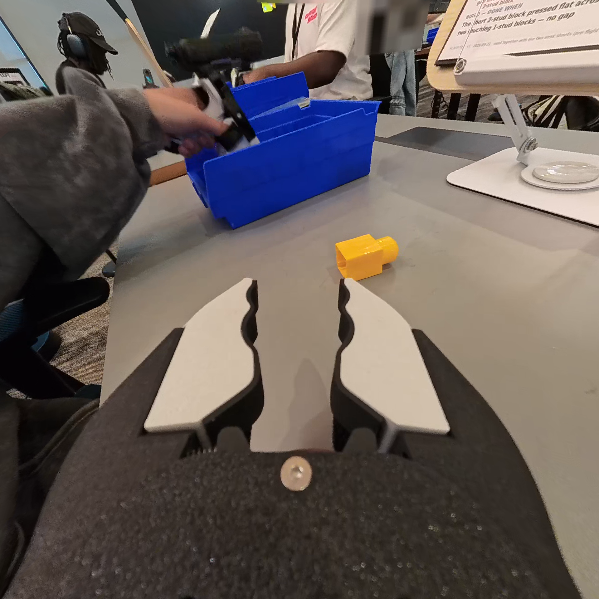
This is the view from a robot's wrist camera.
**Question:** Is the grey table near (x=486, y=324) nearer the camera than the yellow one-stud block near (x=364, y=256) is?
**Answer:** yes

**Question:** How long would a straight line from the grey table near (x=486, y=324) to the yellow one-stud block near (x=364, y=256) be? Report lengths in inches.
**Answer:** 4.4 in

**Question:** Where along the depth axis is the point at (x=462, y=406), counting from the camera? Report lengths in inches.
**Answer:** 2.6 in

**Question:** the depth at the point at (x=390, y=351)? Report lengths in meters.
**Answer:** 0.083 m

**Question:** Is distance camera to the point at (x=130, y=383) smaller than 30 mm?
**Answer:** no

